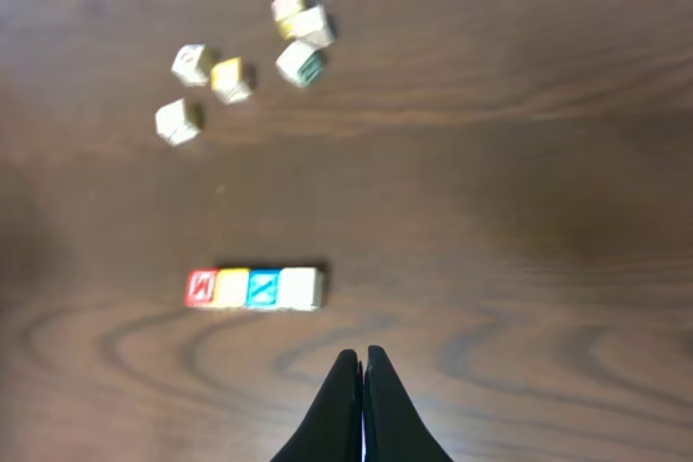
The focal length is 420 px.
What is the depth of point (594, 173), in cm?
34.2
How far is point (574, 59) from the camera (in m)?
0.378
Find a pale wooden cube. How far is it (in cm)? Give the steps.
Pixel: (231, 85)
Edges: (222, 61), (235, 101)
Apparent size = √((235 - 222)² + (101 - 61)²) = 42 px
Real size ≈ 4.3 cm
Depth = focal length · real size / apparent size = 420 · 4.3 / 42 = 43.0 cm
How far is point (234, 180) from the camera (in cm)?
43.7
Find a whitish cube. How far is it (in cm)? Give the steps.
Pixel: (299, 63)
Edges: (285, 49), (315, 79)
Apparent size = √((315 - 285)² + (79 - 49)²) = 42 px
Real size ≈ 4.2 cm
Depth = focal length · real size / apparent size = 420 · 4.2 / 42 = 42.0 cm
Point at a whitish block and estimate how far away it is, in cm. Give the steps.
Pixel: (180, 114)
Edges: (157, 131), (199, 113)
Apparent size = √((199 - 157)² + (131 - 113)²) = 46 px
Real size ≈ 5.0 cm
Depth = focal length · real size / apparent size = 420 · 5.0 / 46 = 45.7 cm
